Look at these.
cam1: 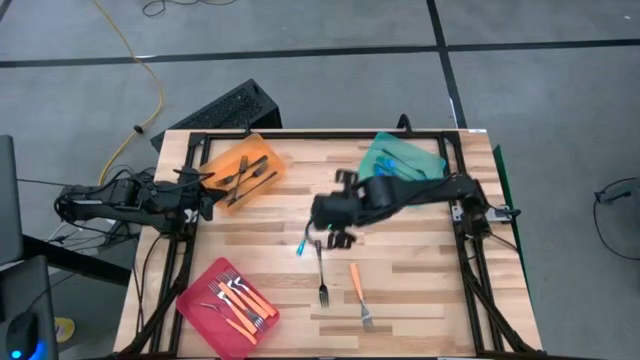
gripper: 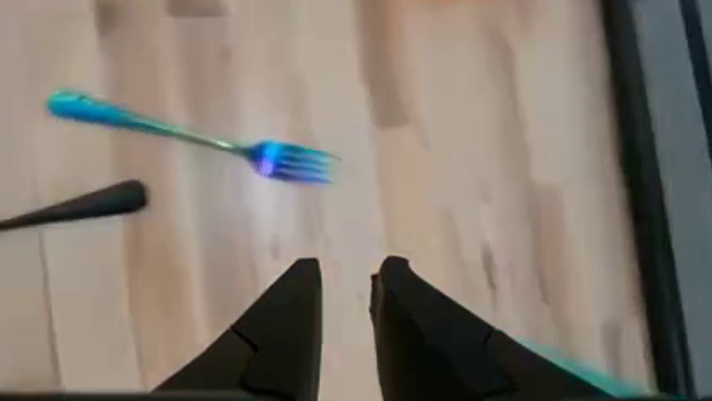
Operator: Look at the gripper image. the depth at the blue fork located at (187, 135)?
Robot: roughly 34.4 cm
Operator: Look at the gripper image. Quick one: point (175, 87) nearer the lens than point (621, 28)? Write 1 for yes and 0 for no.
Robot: 1
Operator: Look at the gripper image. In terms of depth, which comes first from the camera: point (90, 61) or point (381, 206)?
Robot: point (90, 61)
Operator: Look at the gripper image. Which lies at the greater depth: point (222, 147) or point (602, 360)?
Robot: point (602, 360)
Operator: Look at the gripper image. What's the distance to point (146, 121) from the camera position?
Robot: roughly 33.4 cm
